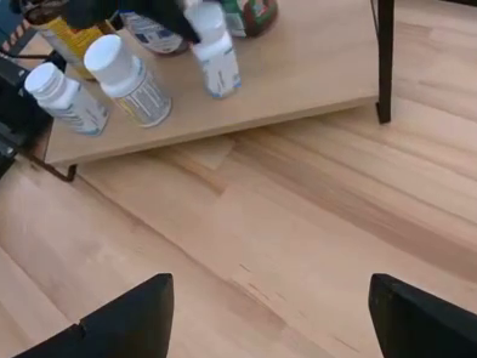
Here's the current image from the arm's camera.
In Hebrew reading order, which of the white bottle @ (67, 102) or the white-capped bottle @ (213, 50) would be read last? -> the white bottle
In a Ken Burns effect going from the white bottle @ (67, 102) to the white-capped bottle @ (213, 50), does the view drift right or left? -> right
